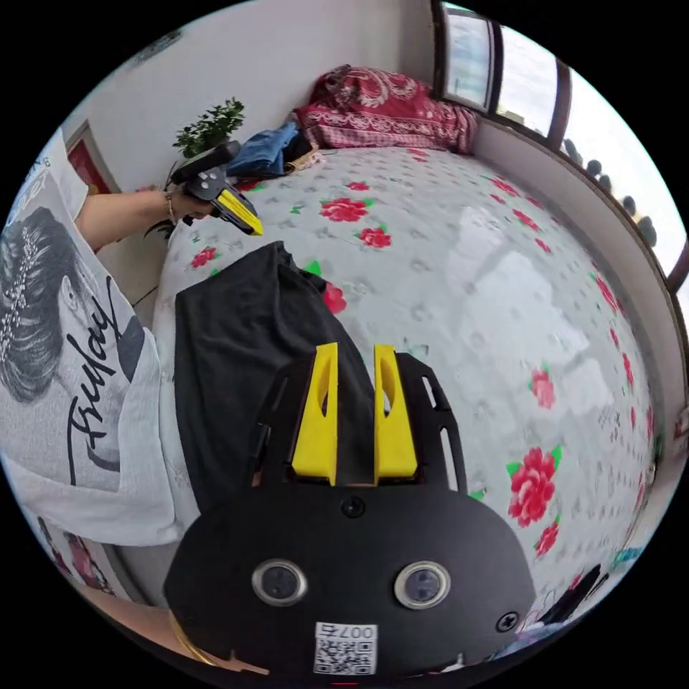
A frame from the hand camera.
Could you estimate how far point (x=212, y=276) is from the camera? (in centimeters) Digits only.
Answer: 33.1
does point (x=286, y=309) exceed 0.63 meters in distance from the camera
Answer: nope
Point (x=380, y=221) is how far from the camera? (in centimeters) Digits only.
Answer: 39.6
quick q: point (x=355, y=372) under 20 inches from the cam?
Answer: yep
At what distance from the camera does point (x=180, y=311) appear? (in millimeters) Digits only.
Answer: 293
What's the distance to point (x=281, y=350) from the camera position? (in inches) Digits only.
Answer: 10.7
